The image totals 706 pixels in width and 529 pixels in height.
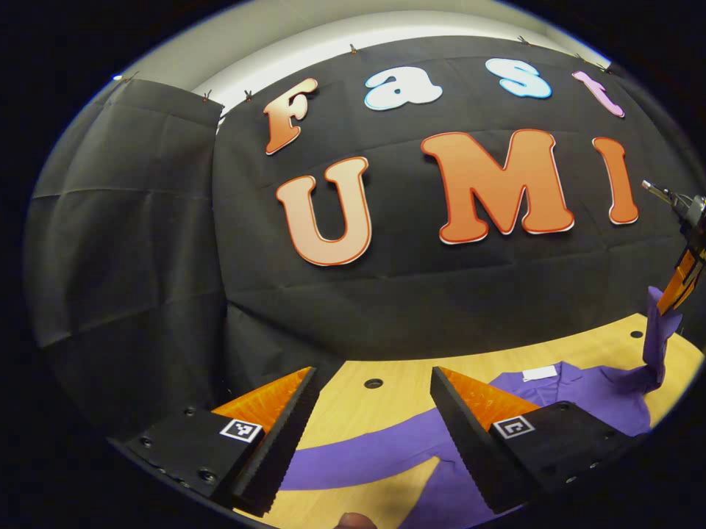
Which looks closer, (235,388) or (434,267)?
(434,267)

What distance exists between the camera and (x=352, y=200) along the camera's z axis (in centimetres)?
63.7

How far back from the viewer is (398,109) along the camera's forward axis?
0.544 metres

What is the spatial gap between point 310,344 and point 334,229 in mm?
484

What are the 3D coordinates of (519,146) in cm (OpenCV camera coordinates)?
(41.7, -35.2, 41.7)

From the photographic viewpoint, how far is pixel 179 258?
0.674m

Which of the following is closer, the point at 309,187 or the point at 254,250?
the point at 309,187

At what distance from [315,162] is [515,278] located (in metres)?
0.711

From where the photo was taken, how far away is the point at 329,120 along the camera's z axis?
647 mm

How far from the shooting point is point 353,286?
0.694 meters

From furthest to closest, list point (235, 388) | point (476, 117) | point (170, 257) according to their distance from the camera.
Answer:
point (235, 388) > point (170, 257) > point (476, 117)

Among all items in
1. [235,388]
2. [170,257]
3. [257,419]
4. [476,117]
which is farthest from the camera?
[235,388]

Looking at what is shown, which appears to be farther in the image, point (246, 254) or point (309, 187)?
point (246, 254)

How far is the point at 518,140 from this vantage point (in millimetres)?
413

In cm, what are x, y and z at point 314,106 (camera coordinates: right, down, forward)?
(-15.5, -64.9, 66.1)

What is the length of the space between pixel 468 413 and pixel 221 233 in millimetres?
997

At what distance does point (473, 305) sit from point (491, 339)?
0.159m

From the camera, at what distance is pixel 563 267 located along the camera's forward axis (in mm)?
462

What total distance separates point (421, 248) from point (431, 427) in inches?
19.32

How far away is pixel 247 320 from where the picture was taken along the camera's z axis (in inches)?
33.96

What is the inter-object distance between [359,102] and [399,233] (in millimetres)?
518

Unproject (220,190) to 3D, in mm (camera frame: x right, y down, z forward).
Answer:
(-555, -348, 826)

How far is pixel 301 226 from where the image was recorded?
733 millimetres
